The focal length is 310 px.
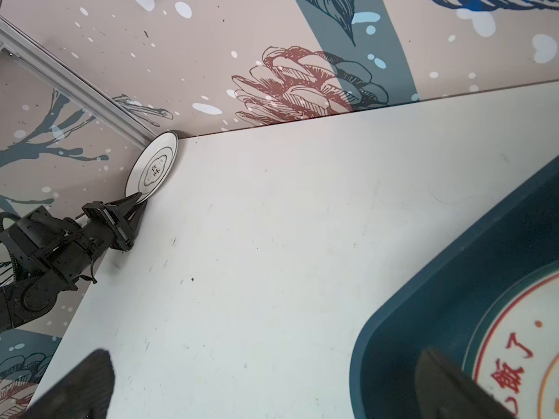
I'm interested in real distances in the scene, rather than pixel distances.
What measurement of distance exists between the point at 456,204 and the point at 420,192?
3.4cm

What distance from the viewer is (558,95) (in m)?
0.277

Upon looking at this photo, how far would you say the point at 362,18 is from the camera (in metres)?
0.316

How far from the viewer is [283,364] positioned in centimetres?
32.2

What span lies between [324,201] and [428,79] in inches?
6.79

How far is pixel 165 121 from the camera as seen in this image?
0.673 m

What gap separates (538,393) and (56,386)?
0.224 m

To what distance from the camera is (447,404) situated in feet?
0.277

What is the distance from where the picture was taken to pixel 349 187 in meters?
0.362

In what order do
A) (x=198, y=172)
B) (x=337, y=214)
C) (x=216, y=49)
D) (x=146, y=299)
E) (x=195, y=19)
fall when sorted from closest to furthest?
(x=337, y=214), (x=195, y=19), (x=216, y=49), (x=146, y=299), (x=198, y=172)

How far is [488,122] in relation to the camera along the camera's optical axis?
0.990ft

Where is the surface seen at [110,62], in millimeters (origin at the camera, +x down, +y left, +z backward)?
(-257, 316, -544)

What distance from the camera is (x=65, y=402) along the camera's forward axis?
0.074 meters

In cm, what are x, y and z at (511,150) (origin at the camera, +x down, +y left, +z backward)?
(-5.0, -20.3, -27.9)

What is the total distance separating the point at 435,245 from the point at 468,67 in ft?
0.591

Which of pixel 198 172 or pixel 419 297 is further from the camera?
pixel 198 172

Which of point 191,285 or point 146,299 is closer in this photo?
point 191,285

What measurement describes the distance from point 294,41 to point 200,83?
8.19 inches

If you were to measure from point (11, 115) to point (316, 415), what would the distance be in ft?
2.352

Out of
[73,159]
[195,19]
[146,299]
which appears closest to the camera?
[195,19]

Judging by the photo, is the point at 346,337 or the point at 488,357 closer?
the point at 488,357

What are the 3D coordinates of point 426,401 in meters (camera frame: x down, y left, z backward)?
(0.052, -0.042, -0.095)

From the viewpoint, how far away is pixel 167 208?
587 mm
